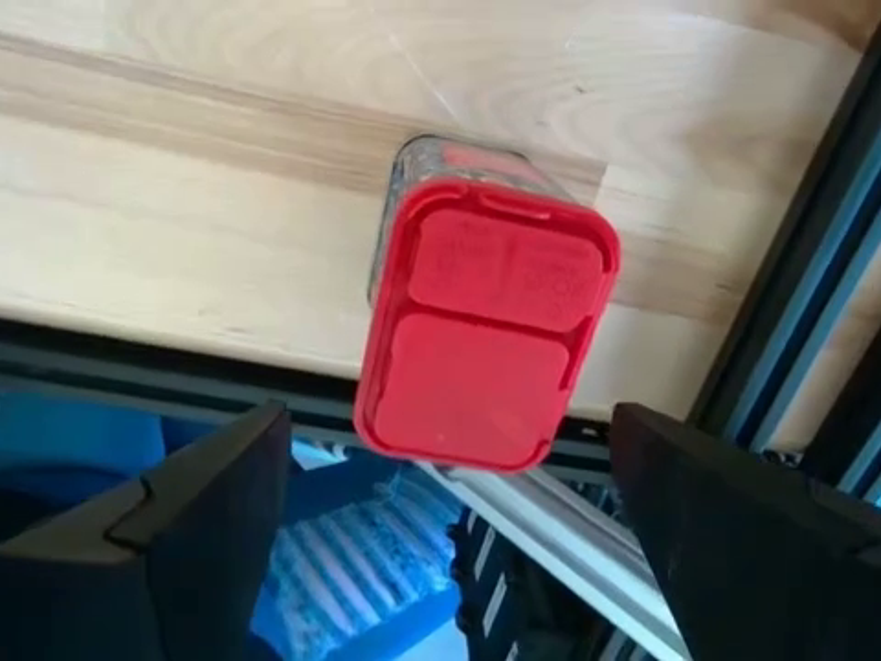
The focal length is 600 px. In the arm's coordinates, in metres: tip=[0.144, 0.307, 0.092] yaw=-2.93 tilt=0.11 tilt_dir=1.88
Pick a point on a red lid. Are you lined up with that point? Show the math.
Red lid: pixel (503, 256)
Going straight down, the gripper lands at: (448, 364)
Error right in the image ≈ 0.009 m
Error up in the image ≈ 0.025 m
Image right, in the arm's axes = (cos(yaw), sin(yaw)) = (cos(-2.93), sin(-2.93)) = (-0.978, -0.210)
Image up, in the arm's axes = (-sin(yaw), cos(yaw)) = (0.210, -0.978)
Move = error right · image right + error up · image up = 0.009 · (-0.978, -0.210) + 0.025 · (0.210, -0.978) = (-0.004, -0.026) m
Goal = tip + move = (0.144, 0.307) + (-0.004, -0.026) = (0.140, 0.281) m
Distance to move = √((-0.004)² + (-0.026)²) = 0.026 m
Lined up (within 0.02 m)? 0.026 ≥ 0.02, so no
